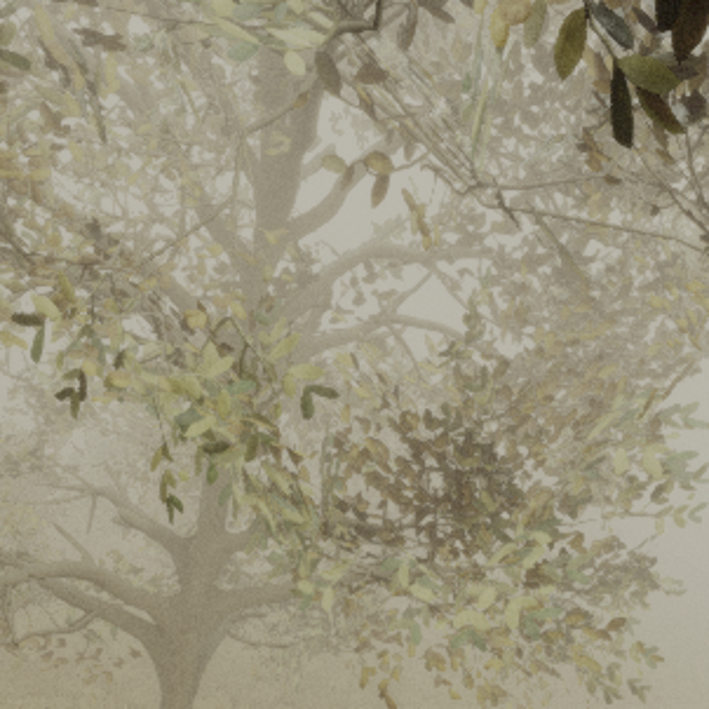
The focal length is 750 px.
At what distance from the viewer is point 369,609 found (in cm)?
1143

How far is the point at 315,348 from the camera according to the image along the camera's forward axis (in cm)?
943

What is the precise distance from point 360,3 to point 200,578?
703 centimetres

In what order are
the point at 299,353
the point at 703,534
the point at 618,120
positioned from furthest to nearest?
the point at 703,534 > the point at 299,353 > the point at 618,120

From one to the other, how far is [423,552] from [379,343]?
1387cm

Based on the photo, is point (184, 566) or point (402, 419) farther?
point (184, 566)

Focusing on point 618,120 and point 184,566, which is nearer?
point 618,120

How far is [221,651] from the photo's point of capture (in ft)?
49.7

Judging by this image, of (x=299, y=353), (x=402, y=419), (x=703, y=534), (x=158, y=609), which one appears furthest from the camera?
(x=703, y=534)

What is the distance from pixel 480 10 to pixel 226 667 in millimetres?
14754

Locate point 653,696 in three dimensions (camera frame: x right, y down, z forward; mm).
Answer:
(8005, 9196, 18802)

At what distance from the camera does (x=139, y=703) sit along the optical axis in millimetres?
12077

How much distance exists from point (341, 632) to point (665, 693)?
478 inches

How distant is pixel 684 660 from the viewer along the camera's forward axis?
23.2m

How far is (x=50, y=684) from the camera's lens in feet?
39.0

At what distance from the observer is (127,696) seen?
1234 cm

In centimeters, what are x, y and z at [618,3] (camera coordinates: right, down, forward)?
(100, -129, 307)

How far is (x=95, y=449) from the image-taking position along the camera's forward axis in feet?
65.6

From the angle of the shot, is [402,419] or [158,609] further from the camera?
[158,609]

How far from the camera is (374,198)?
15.3ft

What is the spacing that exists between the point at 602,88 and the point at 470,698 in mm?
15417
